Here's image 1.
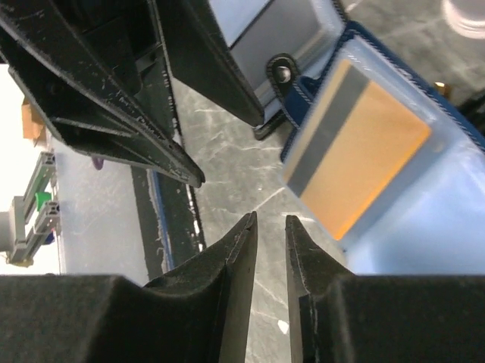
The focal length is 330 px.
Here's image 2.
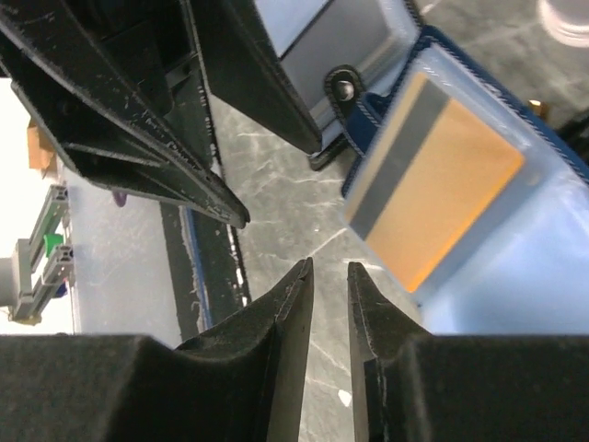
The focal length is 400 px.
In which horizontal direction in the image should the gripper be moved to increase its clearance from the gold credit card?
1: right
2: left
2
